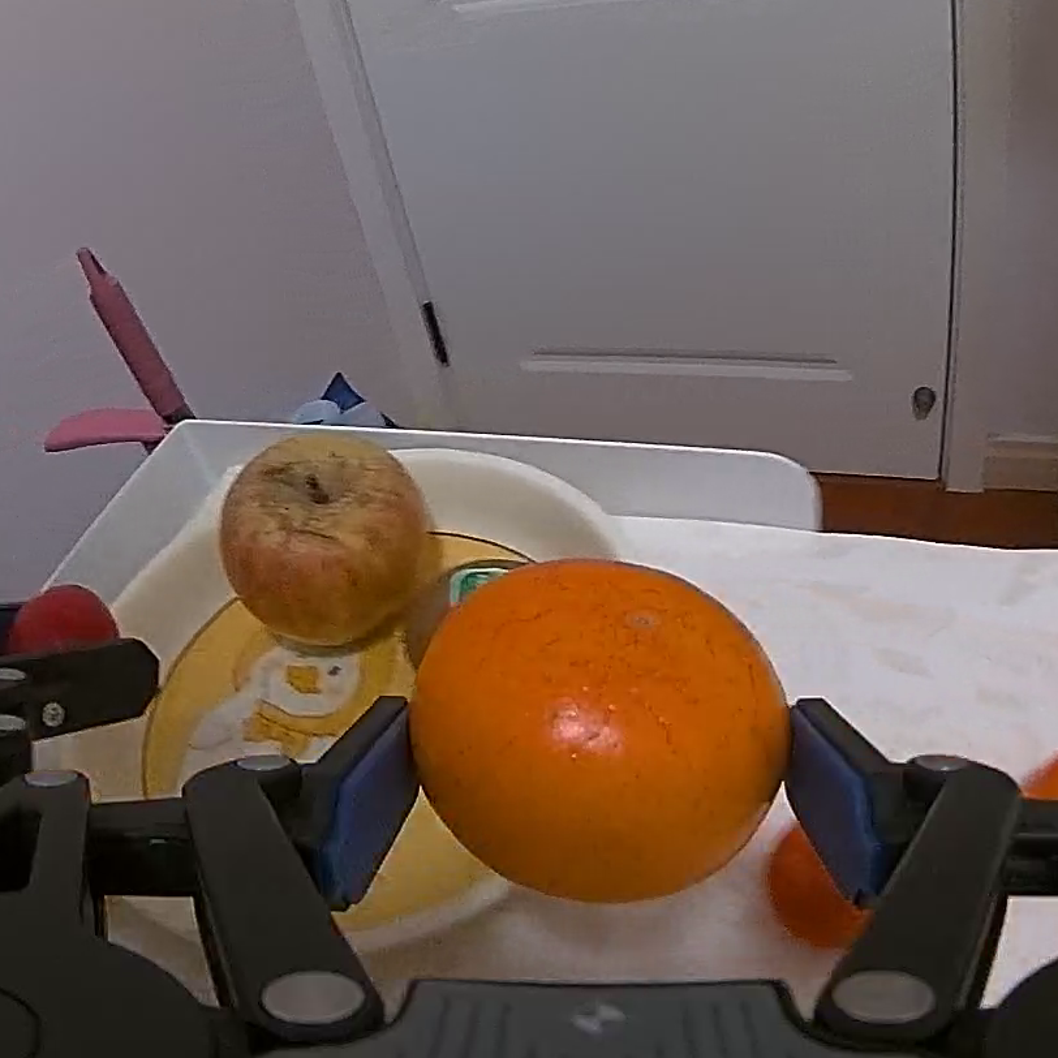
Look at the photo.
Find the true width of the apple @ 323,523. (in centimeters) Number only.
7.0
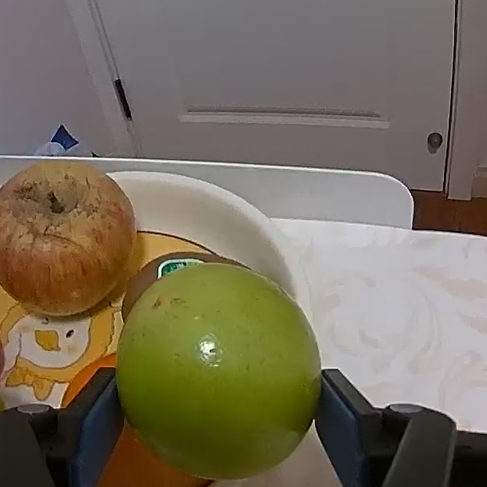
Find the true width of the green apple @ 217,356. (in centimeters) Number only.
4.4
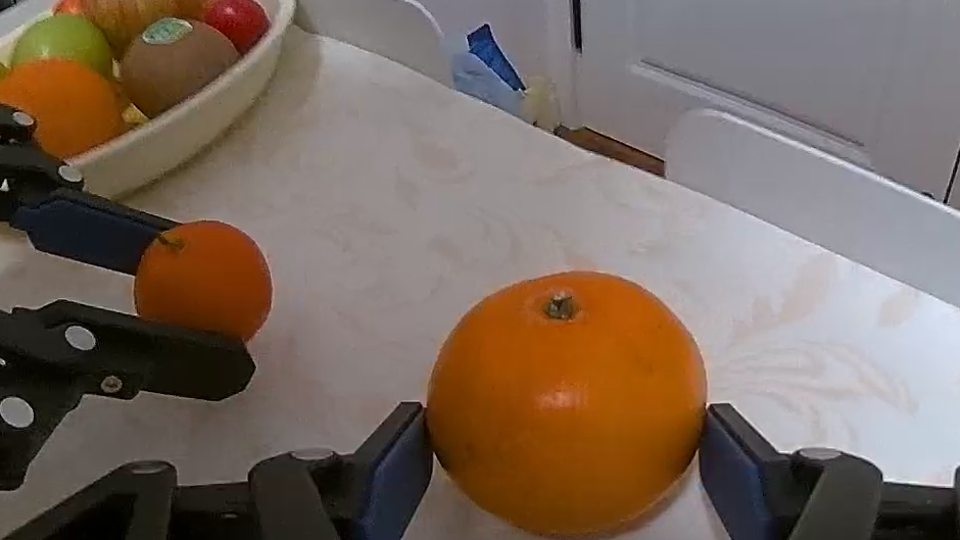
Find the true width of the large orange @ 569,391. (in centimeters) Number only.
4.8
